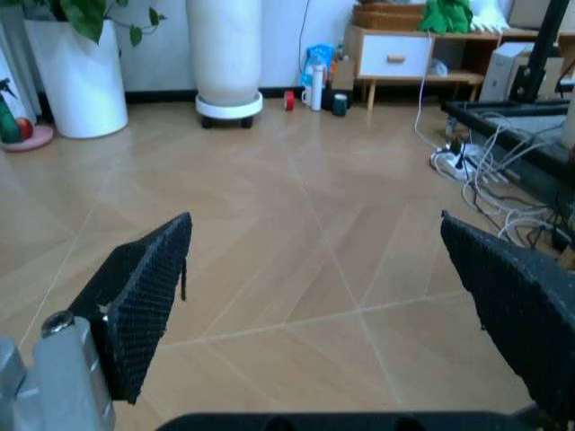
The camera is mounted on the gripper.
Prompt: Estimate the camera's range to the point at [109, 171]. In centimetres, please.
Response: 126.0 centimetres from the camera.

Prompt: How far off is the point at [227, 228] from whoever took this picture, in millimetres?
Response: Its depth is about 1010 millimetres.

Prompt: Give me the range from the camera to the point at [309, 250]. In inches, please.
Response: Roughly 37.3 inches from the viewpoint.

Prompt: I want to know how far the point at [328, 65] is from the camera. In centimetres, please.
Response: Close to 198.1 centimetres.

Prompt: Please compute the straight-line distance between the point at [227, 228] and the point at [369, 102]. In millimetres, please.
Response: roughly 1407 millimetres

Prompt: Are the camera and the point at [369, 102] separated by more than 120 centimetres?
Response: yes

